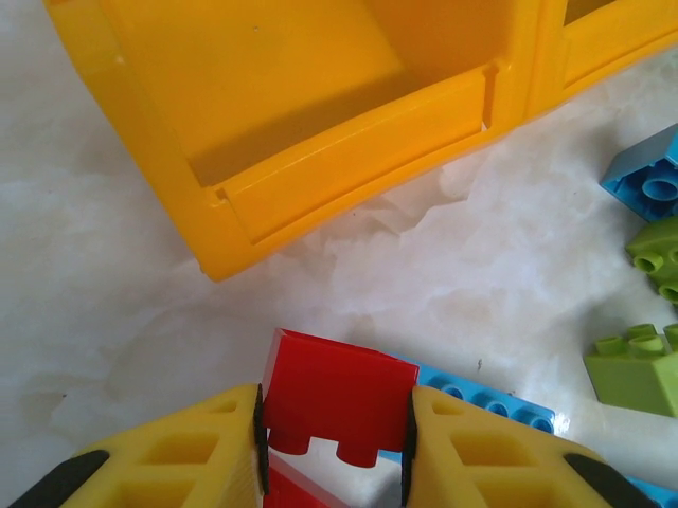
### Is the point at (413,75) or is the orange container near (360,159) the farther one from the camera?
the point at (413,75)

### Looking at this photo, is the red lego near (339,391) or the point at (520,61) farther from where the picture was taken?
the point at (520,61)

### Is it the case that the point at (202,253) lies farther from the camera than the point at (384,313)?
nope

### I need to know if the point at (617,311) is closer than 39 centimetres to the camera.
yep

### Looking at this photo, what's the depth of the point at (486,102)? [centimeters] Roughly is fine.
approx. 14 centimetres

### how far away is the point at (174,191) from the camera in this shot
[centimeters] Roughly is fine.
approx. 10 centimetres

